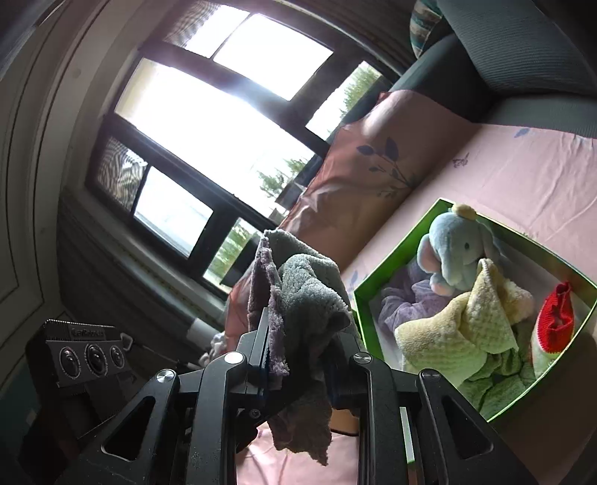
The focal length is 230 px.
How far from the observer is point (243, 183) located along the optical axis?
1328mm

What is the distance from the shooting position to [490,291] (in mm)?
126

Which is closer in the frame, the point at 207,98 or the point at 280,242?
the point at 280,242

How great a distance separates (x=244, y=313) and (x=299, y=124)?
0.987 m

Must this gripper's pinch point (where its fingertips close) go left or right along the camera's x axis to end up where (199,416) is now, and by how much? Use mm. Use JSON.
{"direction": "left", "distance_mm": 28}

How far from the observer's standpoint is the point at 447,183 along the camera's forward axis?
37.6 centimetres

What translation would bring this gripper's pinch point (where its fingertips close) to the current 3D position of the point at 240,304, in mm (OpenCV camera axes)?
(-207, 147, 678)

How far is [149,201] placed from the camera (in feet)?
4.293

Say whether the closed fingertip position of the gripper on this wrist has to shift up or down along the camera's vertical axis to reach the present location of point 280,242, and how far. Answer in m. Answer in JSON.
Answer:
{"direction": "up", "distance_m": 0.043}

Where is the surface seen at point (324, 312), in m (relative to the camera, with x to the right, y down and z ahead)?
(0.011, 0.023, 0.090)

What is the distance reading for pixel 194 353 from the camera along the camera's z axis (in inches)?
59.44

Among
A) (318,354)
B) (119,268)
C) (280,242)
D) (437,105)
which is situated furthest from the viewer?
(119,268)

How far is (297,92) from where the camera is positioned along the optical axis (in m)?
1.011

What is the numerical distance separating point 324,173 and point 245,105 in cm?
83.5

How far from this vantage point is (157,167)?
3.830ft

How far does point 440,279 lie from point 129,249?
176.2cm

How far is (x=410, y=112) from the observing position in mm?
445

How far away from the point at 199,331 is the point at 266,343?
135.0cm

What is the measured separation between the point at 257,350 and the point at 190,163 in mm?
1436

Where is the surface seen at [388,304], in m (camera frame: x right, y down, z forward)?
(0.121, 0.066, 0.283)

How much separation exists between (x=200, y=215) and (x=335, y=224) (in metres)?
1.046

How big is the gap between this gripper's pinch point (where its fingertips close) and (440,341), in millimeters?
115

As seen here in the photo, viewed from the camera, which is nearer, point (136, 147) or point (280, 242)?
point (280, 242)

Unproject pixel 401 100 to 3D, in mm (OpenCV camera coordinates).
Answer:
(272, -403, 454)

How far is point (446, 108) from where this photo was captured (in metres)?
0.401

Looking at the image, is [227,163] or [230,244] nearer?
[227,163]

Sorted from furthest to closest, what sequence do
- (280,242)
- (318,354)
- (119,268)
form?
(119,268), (280,242), (318,354)
